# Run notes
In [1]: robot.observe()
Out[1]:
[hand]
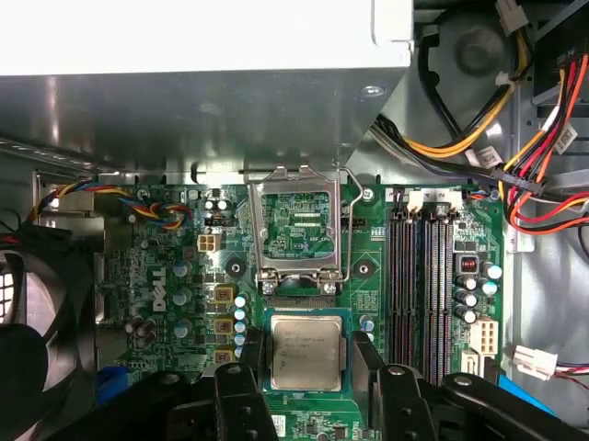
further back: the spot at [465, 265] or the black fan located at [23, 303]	the spot at [465, 265]
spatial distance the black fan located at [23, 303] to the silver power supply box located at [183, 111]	4 in
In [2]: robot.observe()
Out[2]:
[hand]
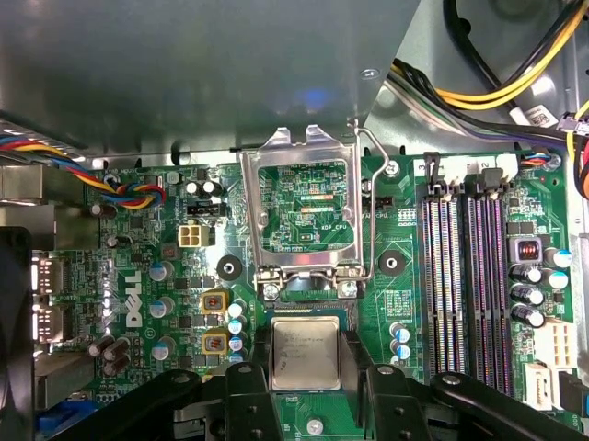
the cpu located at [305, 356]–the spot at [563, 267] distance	5 in
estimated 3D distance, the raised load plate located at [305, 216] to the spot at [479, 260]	3 in
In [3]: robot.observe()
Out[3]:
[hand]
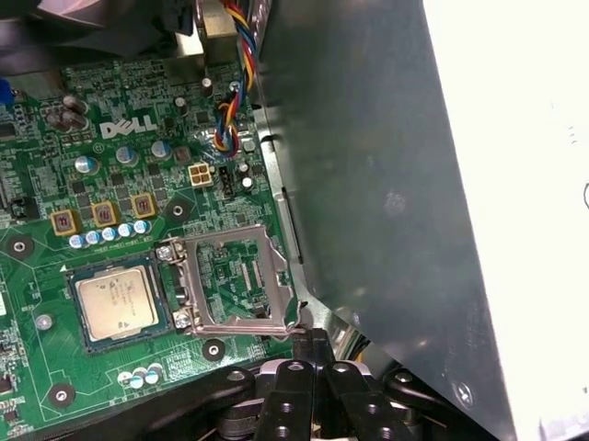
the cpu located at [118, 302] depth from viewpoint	7 in
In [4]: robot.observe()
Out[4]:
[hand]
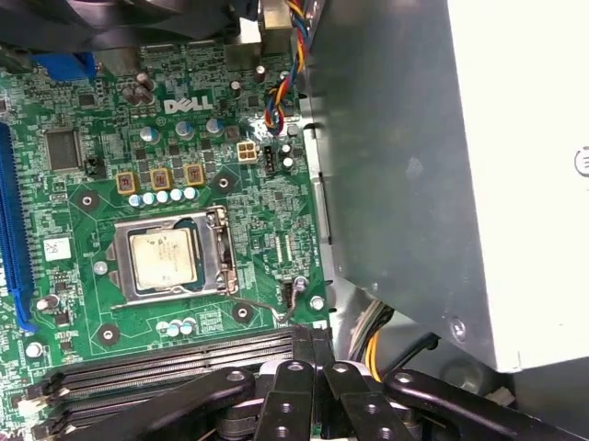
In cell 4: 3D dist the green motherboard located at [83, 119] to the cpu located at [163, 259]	4 in
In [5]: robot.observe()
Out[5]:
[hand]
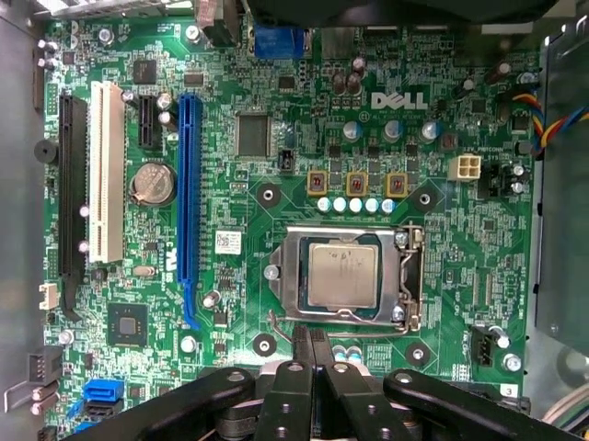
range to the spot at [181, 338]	7 in
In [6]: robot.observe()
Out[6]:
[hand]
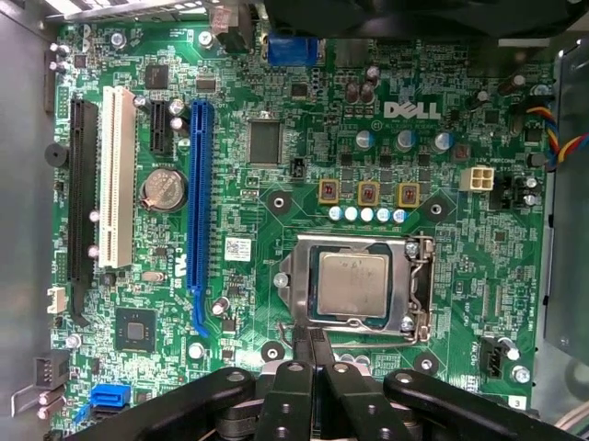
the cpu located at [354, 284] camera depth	7 in
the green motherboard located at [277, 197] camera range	7 in
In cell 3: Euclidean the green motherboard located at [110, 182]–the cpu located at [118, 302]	2 in
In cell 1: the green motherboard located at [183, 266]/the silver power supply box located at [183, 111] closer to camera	the silver power supply box
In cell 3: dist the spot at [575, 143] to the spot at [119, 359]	8 in
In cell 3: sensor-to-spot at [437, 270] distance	3 in
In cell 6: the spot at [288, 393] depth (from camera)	4 in
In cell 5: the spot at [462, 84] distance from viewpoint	6 in
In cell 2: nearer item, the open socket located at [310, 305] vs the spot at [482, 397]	the spot at [482, 397]
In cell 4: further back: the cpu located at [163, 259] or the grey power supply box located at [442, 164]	the cpu
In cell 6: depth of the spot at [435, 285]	7 in
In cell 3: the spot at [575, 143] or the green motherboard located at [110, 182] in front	the spot at [575, 143]
